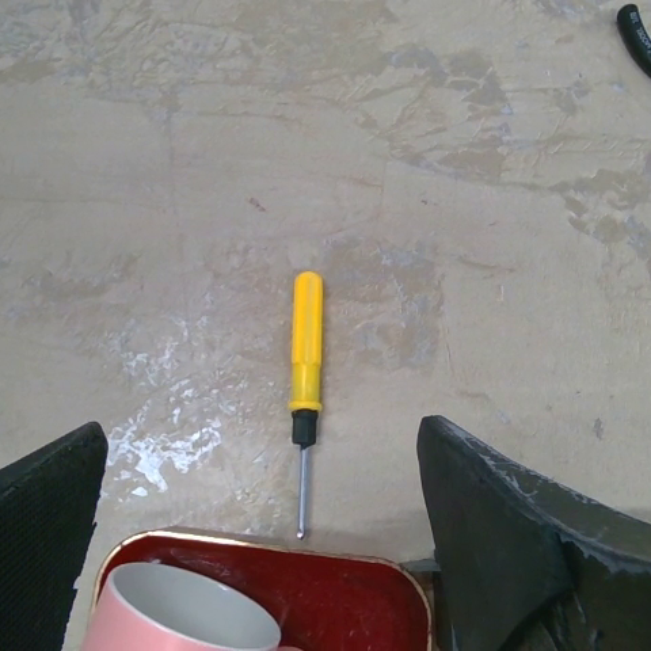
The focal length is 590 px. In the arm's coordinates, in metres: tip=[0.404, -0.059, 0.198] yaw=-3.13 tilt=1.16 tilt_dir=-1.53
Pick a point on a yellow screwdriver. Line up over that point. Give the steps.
Yellow screwdriver: at (305, 406)
Going straight down, the gripper lands at: (297, 483)
Offset right in the picture ~ 0.004 m
Offset up in the picture ~ 0.040 m
Picture right, in the arm's axes = (cos(yaw), sin(yaw)) = (cos(-3.13), sin(-3.13)) = (-1.000, -0.012)
Picture up, in the arm's axes = (-sin(yaw), cos(yaw)) = (0.012, -1.000)
Move = offset right * picture right + offset up * picture up = 0.004 * (-1.000, -0.012) + 0.040 * (0.012, -1.000) = (-0.004, -0.040) m
Goal = tip + move = (0.404, -0.059) + (-0.004, -0.040) = (0.400, -0.099) m
Distance to move = sqrt((-0.004)**2 + (-0.040)**2) = 0.040 m
Already lined up (within 0.02 m)? 0.040 >= 0.02, so no
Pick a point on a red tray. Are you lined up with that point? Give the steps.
Red tray: at (345, 602)
Going straight down, the gripper lands at: (297, 483)
Offset right in the picture ~ 0.024 m
Offset up in the picture ~ -0.059 m
Picture right, in the arm's axes = (cos(yaw), sin(yaw)) = (cos(-3.13), sin(-3.13)) = (-1.000, -0.012)
Picture up, in the arm's axes = (-sin(yaw), cos(yaw)) = (0.012, -1.000)
Move = offset right * picture right + offset up * picture up = 0.024 * (-1.000, -0.012) + (-0.059) * (0.012, -1.000) = (-0.025, 0.059) m
Goal = tip + move = (0.404, -0.059) + (-0.025, 0.059) = (0.379, 0.000) m
Distance to move = sqrt((-0.025)**2 + 0.059**2) = 0.064 m
Lined up (within 0.02 m)? 0.064 >= 0.02, so no
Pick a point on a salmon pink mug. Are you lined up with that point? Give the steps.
Salmon pink mug: at (166, 609)
Going straight down, the gripper lands at: (297, 483)
Offset right in the picture ~ -0.054 m
Offset up in the picture ~ -0.057 m
Picture right, in the arm's axes = (cos(yaw), sin(yaw)) = (cos(-3.13), sin(-3.13)) = (-1.000, -0.012)
Picture up, in the arm's axes = (-sin(yaw), cos(yaw)) = (0.012, -1.000)
Move = offset right * picture right + offset up * picture up = -0.054 * (-1.000, -0.012) + (-0.057) * (0.012, -1.000) = (0.053, 0.058) m
Goal = tip + move = (0.404, -0.059) + (0.053, 0.058) = (0.457, -0.001) m
Distance to move = sqrt(0.053**2 + 0.058**2) = 0.079 m
Lined up (within 0.02 m)? 0.079 >= 0.02, so no
